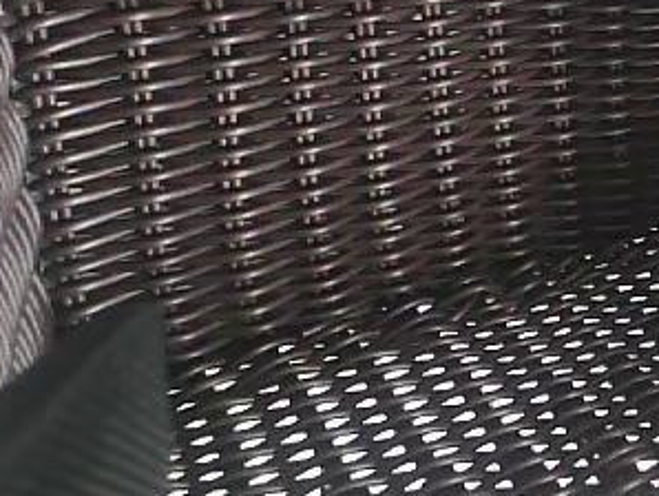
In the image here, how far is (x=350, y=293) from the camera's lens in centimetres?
32.4

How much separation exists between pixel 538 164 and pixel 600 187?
0.083 feet

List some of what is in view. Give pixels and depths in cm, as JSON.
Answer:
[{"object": "empty dark-brown wicker basket", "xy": [425, 189], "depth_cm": 32.4}]

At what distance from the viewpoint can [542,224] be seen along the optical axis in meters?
0.344

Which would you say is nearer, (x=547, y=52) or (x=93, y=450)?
(x=93, y=450)

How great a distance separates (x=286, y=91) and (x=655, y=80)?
12.4 centimetres

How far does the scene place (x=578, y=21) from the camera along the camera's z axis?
0.330 meters

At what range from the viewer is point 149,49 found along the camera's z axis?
281 millimetres

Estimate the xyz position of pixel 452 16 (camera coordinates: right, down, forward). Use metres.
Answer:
(0.034, -0.064, 0.313)

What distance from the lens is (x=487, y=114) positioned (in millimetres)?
326

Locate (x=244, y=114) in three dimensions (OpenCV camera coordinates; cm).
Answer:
(-2.2, -3.4, 29.6)

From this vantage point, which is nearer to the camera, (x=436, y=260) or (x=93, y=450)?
(x=93, y=450)

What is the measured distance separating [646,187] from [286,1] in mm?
137

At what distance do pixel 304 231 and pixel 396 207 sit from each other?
2.8cm

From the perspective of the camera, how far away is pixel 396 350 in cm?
32.3

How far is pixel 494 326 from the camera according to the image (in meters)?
0.330

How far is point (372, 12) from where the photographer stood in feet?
0.994
